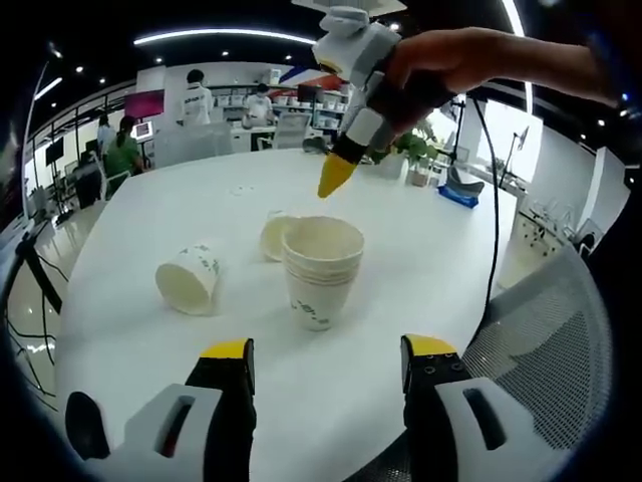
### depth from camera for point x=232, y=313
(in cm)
About 22.2cm.

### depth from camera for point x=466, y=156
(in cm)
About 364.2cm.

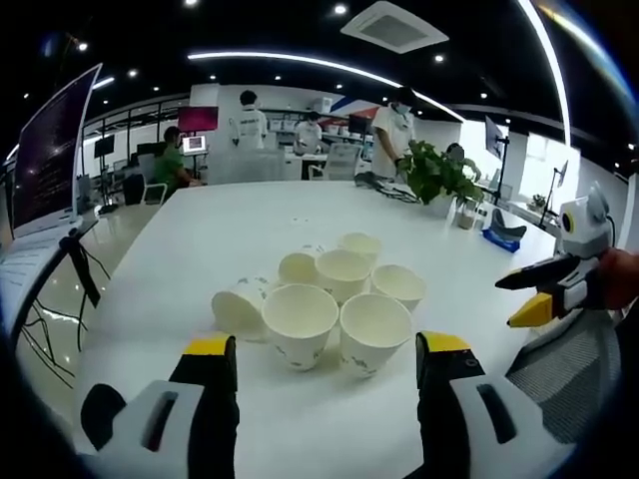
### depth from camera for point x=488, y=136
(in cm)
About 139.4cm.

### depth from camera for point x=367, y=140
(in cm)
About 442.6cm.

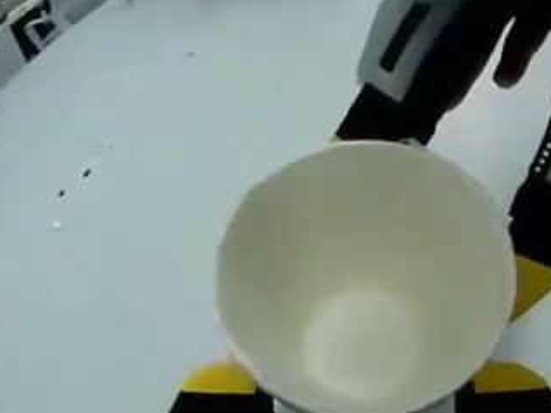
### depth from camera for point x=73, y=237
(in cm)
About 28.4cm.

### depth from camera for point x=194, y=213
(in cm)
About 26.6cm.

